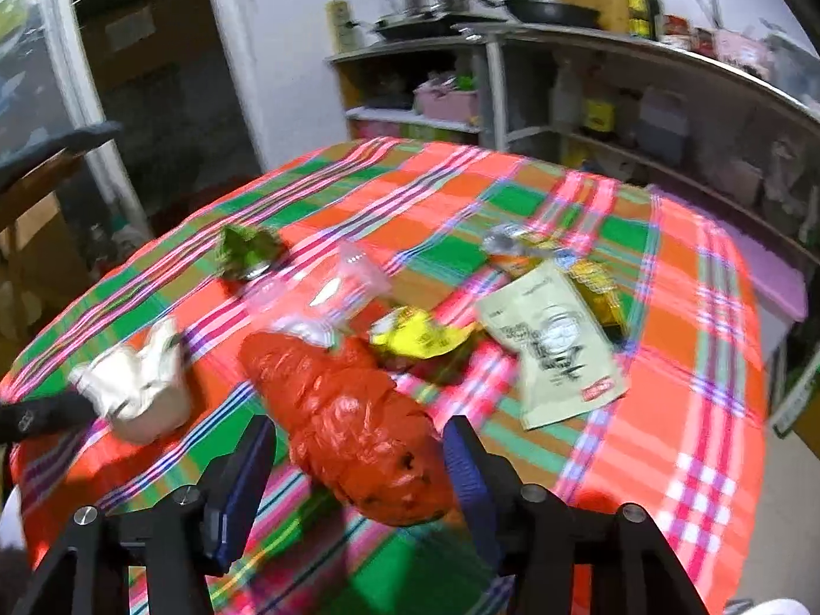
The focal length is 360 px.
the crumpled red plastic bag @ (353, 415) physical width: 4.6cm.
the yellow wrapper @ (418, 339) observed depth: 16.2cm.
